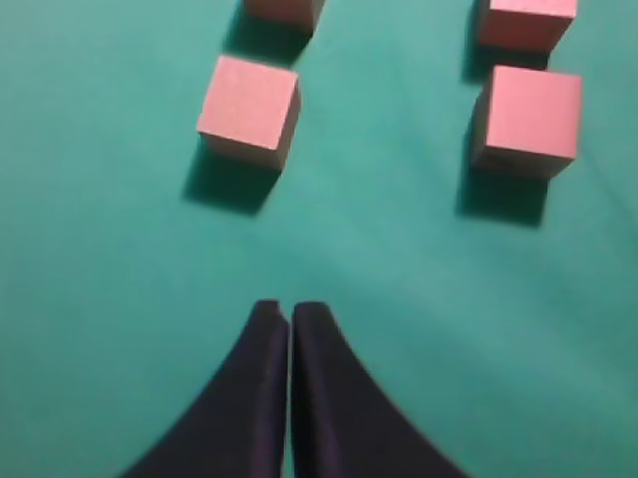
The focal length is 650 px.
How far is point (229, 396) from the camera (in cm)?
8.4
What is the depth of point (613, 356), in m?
0.231
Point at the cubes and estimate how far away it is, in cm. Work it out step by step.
Pixel: (249, 109)
Edge pixels: (236, 159), (265, 66)
Apparent size = √((265 - 236)² + (159 - 66)²) = 97 px
Real size ≈ 3.7 cm
Depth = focal length × real size / apparent size = 650 × 3.7 / 97 = 24.8 cm
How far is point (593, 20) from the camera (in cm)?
26.3
